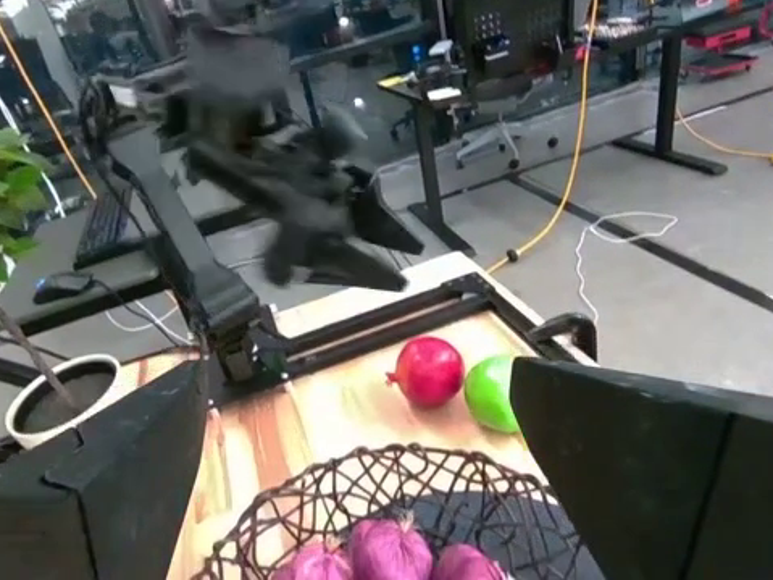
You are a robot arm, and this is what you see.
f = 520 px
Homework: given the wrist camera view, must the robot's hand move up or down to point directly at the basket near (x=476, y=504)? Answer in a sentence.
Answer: In the gripper's camera frame, the direction toward the basket is down.
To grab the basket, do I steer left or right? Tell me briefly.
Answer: The basket is positioned to the gripper's right.
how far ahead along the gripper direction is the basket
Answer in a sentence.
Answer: In the pointing direction, the distance still to close between the jaws and the basket is 25.5 cm.
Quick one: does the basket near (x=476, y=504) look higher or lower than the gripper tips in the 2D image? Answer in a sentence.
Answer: The basket near (x=476, y=504) is lower in the 2D image.
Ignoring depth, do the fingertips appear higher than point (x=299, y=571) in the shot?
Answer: Yes.
